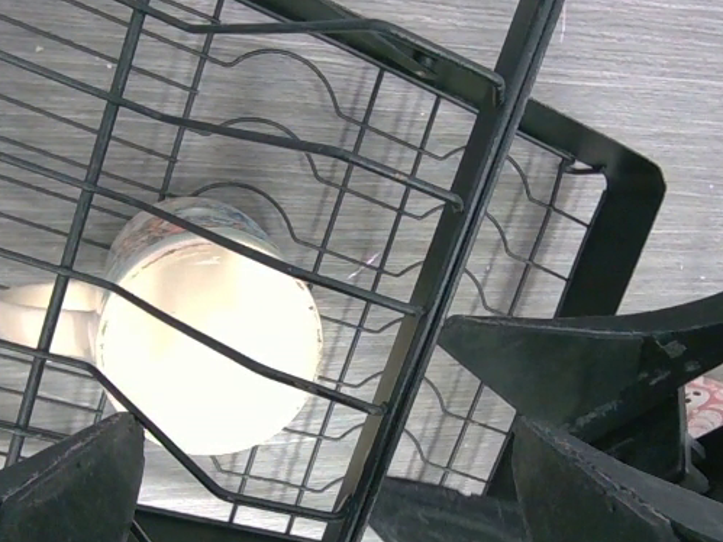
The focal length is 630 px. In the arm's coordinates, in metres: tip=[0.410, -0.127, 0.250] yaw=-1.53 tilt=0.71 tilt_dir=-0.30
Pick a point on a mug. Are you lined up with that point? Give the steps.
Mug: pixel (220, 407)
Going straight down, the gripper lands at: (289, 380)
Offset right in the image ≈ -0.019 m
Offset up in the image ≈ -0.010 m
Image right, in the arm's axes = (cos(yaw), sin(yaw)) = (cos(-1.53), sin(-1.53)) = (0.041, -0.999)
Image up, in the arm's axes = (-sin(yaw), cos(yaw)) = (0.999, 0.041)
Move = offset right × image right + offset up × image up = -0.019 × (0.041, -0.999) + (-0.010) × (0.999, 0.041) = (-0.011, 0.019) m
New position = tip + move = (0.410, -0.127) + (-0.011, 0.019) = (0.399, -0.108) m
Distance to move = √((-0.011)² + 0.019²) = 0.022 m
Lined up (within 0.02 m)? 0.022 ≥ 0.02, so no
